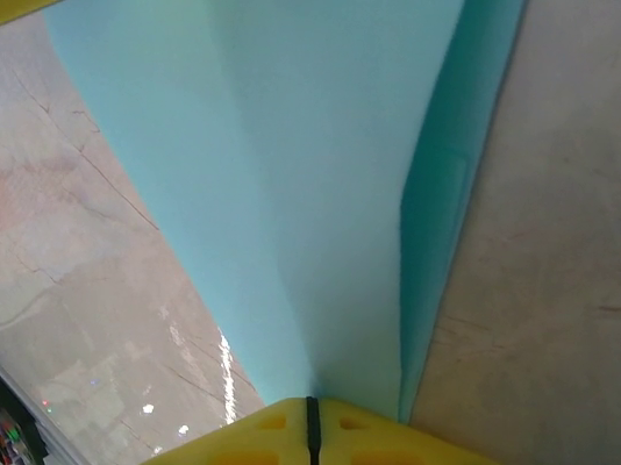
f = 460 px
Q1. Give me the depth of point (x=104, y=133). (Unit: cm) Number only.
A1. 10.4

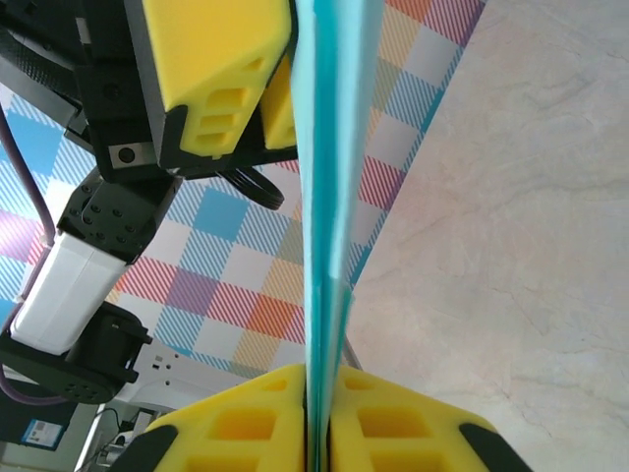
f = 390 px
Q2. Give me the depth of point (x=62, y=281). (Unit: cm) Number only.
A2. 31.0

